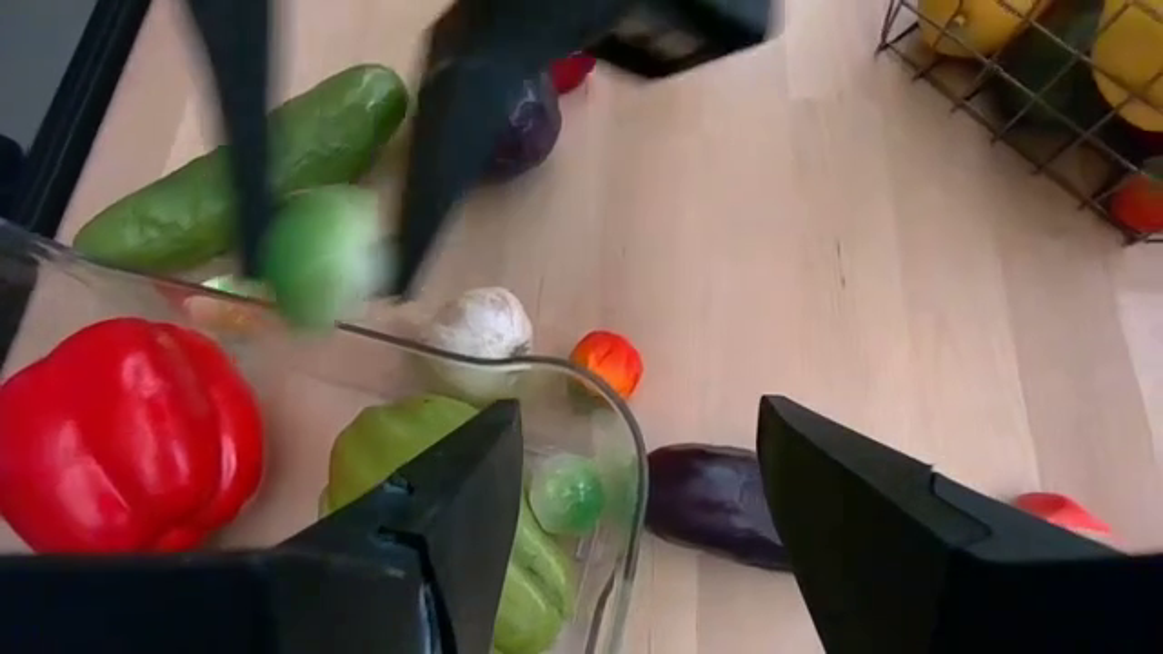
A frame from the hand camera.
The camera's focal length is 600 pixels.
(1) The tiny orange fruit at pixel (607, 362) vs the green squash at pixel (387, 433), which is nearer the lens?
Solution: the green squash
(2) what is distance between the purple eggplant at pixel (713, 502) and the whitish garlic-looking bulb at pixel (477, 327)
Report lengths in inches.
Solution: 4.3in
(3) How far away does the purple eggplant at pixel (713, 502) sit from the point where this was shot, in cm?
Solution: 21.1cm
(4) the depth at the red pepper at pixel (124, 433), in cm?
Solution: 19.6cm
